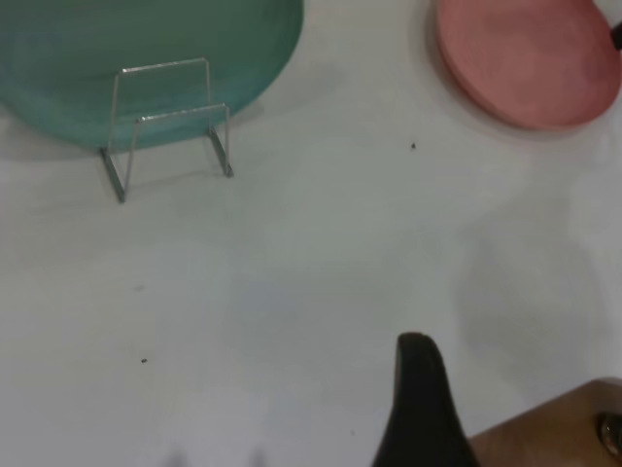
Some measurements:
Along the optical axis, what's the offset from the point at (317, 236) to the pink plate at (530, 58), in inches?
4.7 in

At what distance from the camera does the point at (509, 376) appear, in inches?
15.2 in

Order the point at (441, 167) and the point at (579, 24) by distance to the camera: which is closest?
the point at (441, 167)

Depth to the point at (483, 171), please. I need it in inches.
17.5 in

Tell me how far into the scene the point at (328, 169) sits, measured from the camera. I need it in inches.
16.1 in

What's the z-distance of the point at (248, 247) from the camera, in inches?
14.7 in

